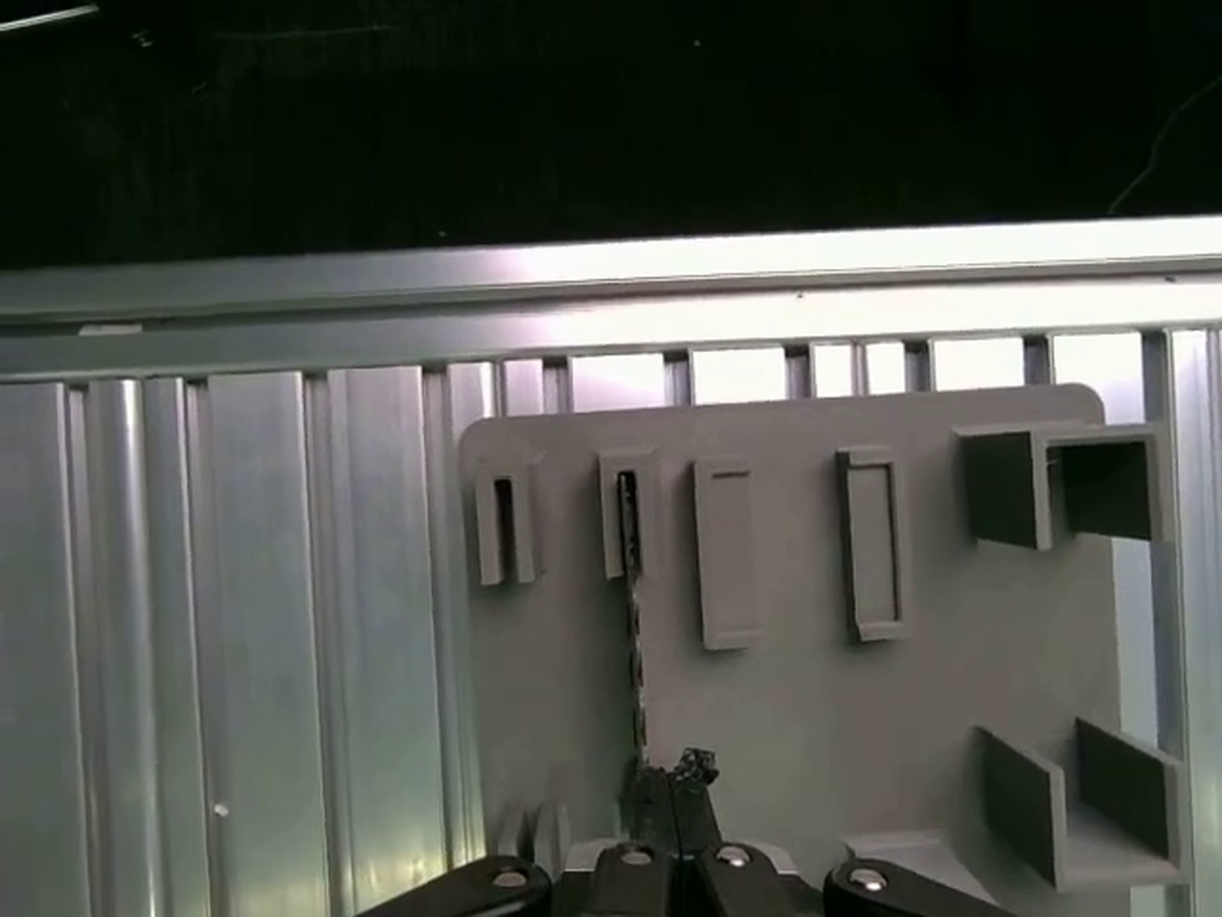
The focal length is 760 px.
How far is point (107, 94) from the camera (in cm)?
92.2
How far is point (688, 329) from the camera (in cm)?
24.7
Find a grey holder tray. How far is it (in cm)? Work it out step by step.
Position in the image: (846, 639)
Edges: (476, 685), (1116, 648)
Apparent size = √((1116 - 476)² + (685 - 648)²) = 641 px
True size ≈ 20.8 cm
Distance from the camera = focal length · true size / apparent size = 760 · 20.8 / 641 = 24.7 cm
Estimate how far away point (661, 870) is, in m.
0.112
